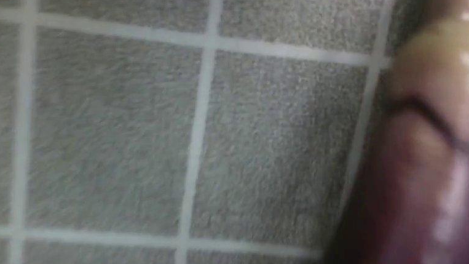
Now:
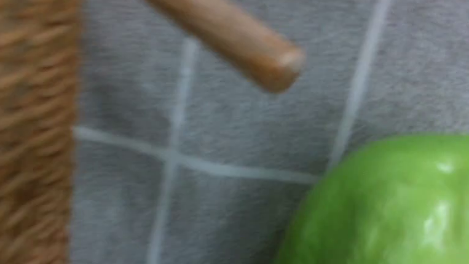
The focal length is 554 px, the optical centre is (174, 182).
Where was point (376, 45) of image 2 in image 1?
out of view
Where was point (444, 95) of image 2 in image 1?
out of view
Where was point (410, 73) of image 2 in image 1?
out of view
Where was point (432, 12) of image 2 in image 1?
out of view
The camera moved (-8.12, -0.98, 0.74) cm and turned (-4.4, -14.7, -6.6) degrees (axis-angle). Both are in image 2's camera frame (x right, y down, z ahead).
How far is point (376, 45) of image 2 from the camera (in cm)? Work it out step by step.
Match in image 1: out of view, so can't triangulate
Depth: about 12.6 cm
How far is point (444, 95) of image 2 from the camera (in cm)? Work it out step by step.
Match in image 1: out of view, so can't triangulate
Depth: about 12.6 cm
